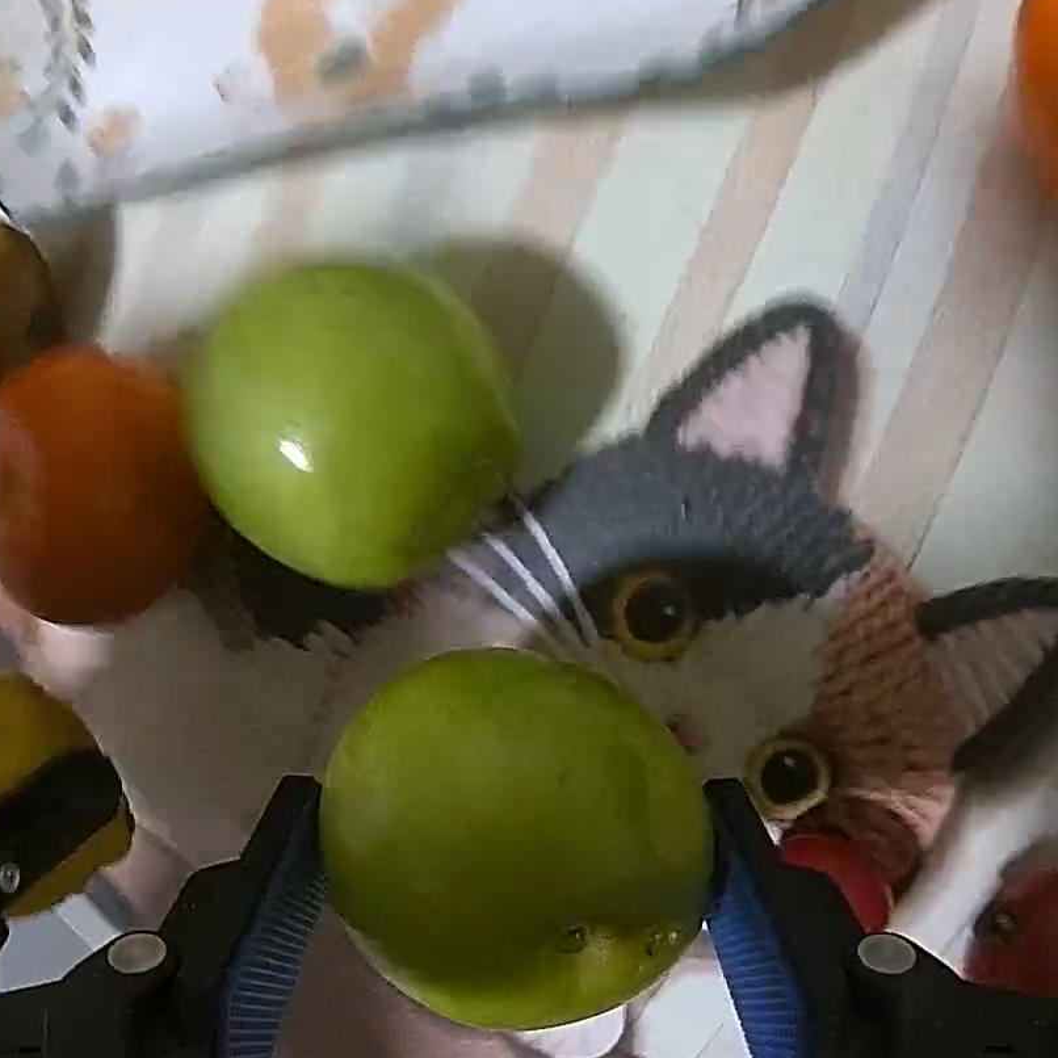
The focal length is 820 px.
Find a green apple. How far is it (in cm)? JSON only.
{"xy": [513, 838], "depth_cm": 9.2}
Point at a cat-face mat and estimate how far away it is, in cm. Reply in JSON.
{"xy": [790, 600], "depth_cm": 13.8}
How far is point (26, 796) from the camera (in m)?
0.139
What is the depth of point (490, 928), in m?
0.091
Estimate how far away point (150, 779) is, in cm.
20.8
